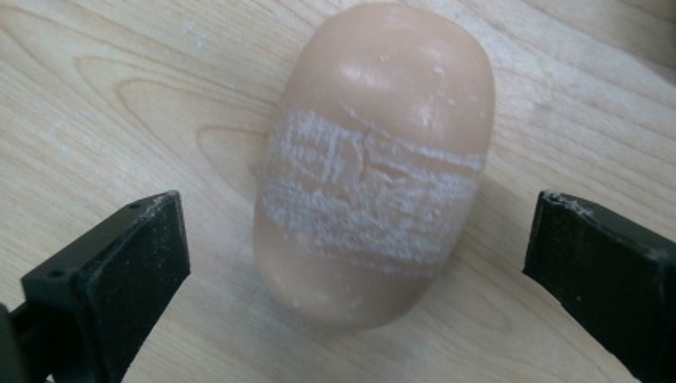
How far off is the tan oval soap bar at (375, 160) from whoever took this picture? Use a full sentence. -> From where the picture was taken, the tan oval soap bar at (375, 160) is about 0.073 m away.
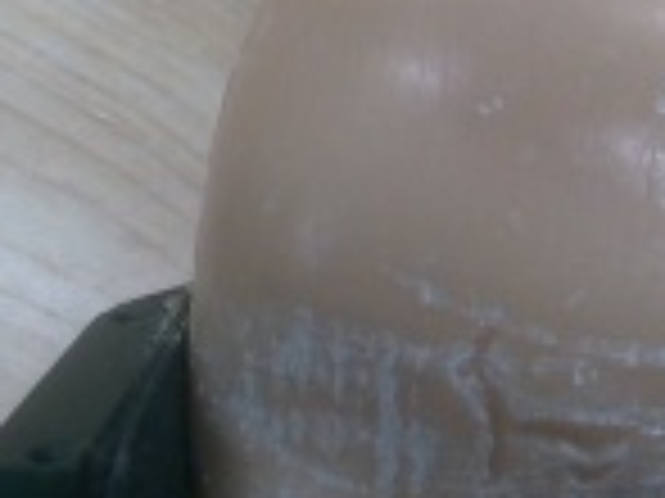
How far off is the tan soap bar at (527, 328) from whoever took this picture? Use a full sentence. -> From where the picture was taken, the tan soap bar at (527, 328) is about 0.070 m away.
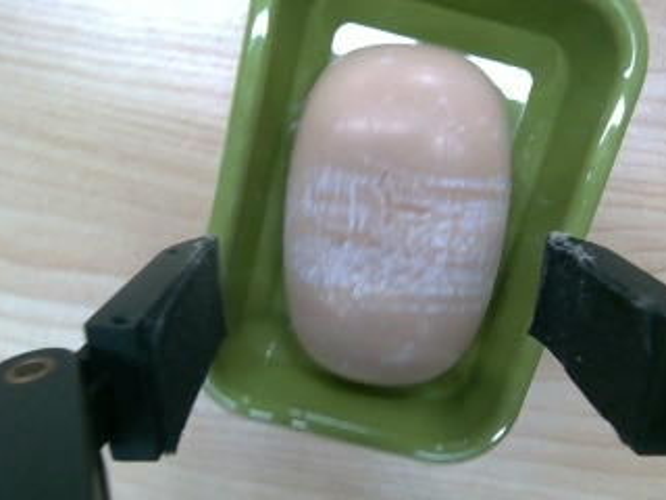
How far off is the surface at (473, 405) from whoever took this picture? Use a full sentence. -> From where the picture was taken, the surface at (473, 405) is about 0.126 m away.
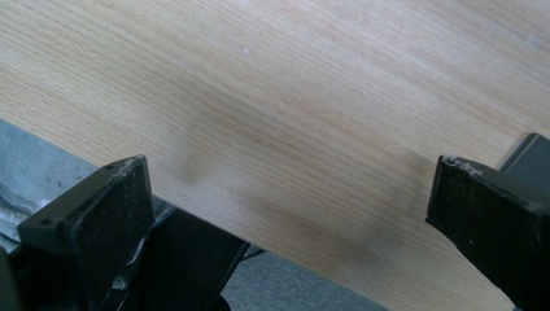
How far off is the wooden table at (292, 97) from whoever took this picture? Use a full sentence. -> From where the picture was taken, the wooden table at (292, 97) is about 0.100 m away.
